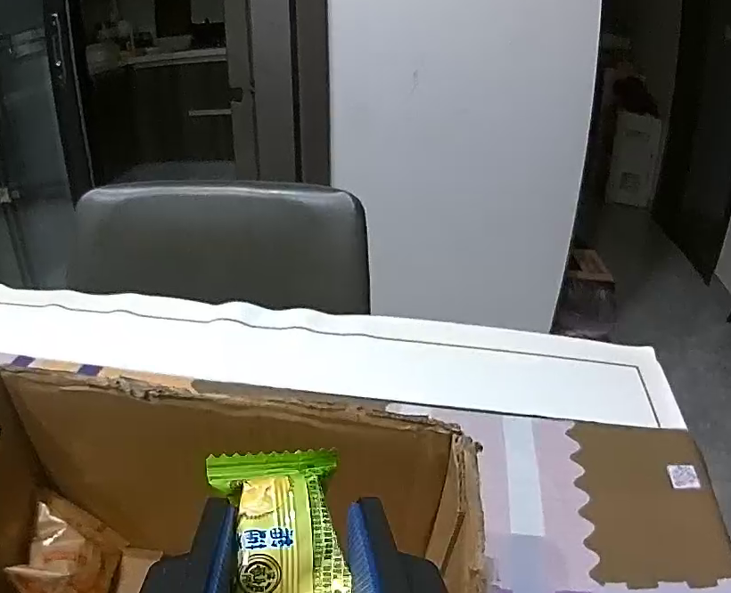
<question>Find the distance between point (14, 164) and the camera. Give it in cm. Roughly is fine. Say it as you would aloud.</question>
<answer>One hundred forty-eight centimetres.</answer>
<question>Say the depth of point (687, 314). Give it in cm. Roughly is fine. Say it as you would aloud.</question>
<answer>Two hundred eight centimetres.</answer>
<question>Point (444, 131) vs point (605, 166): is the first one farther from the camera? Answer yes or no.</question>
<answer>No.</answer>
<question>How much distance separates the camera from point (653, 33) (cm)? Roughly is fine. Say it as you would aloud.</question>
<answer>Two hundred eighty-one centimetres.</answer>
